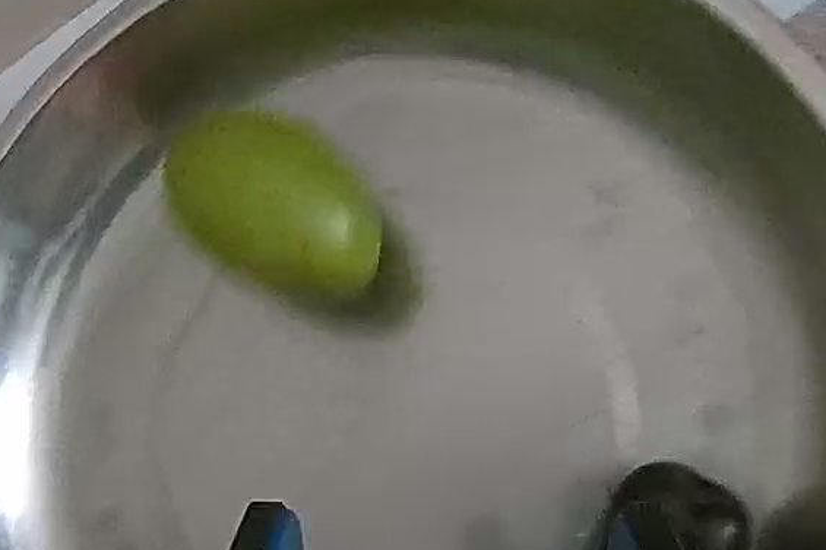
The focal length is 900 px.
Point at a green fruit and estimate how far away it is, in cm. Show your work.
Pixel: (260, 186)
Edges: (243, 274), (315, 130)
Apparent size = √((315 - 243)² + (274 - 130)²) = 161 px
Actual size ≈ 3.6 cm
Distance from the camera = focal length · actual size / apparent size = 900 · 3.6 / 161 = 20.1 cm
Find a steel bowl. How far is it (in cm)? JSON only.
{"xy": [658, 246], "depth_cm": 19.2}
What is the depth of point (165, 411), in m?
0.212
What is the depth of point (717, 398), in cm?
18.2
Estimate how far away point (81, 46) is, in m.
0.208
